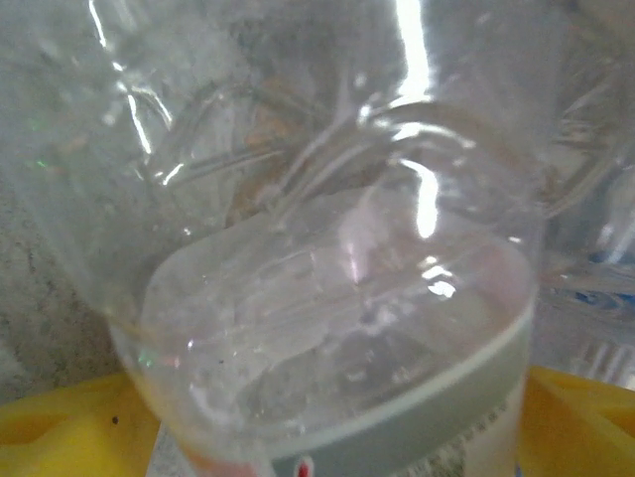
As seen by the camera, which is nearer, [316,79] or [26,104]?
[26,104]

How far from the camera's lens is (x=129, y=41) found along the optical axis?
0.234 feet

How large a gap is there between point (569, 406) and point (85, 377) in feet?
0.332

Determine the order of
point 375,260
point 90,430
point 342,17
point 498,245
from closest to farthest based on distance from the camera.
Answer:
point 90,430
point 342,17
point 375,260
point 498,245

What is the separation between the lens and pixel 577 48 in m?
0.129

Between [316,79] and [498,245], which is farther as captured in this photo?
[498,245]

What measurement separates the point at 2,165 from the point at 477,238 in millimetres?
129

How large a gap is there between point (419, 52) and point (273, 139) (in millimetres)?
46

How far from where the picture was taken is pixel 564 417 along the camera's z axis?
0.068 m

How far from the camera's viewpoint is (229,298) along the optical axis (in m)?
0.095

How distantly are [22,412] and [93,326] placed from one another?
0.068 ft

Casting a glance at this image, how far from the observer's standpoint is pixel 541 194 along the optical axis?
0.146 meters

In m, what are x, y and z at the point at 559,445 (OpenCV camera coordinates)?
(0.043, 0.037, 0.070)

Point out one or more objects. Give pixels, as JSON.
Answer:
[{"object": "clear bottle", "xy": [337, 258]}]

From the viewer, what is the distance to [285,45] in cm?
8.5

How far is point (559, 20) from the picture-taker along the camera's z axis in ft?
0.396

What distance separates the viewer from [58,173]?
7.3cm

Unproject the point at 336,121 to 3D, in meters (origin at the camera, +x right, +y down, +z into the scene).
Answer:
(0.004, -0.029, 0.097)
